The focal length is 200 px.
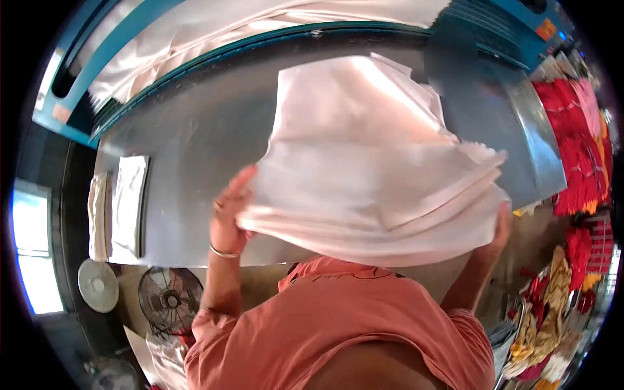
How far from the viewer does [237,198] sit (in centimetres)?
25.9

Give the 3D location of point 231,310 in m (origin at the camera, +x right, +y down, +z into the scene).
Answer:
(-0.161, 0.200, 0.294)

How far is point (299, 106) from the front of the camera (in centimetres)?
52.6

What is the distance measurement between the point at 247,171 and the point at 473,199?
344 mm

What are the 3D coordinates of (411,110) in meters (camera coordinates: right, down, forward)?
(0.256, -0.249, 0.484)

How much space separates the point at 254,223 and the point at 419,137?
451 millimetres

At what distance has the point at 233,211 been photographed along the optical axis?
0.26 m

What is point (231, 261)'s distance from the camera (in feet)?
0.96

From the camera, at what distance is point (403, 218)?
0.27 meters

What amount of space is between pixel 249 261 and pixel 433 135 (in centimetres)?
114.8

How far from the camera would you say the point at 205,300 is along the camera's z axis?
0.28m

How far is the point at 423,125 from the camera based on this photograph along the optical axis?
1.538 feet

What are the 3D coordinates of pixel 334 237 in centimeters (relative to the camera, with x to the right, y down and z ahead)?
(1.9, 5.2, 26.7)

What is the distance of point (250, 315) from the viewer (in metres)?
0.21

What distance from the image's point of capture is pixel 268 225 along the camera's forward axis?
255mm
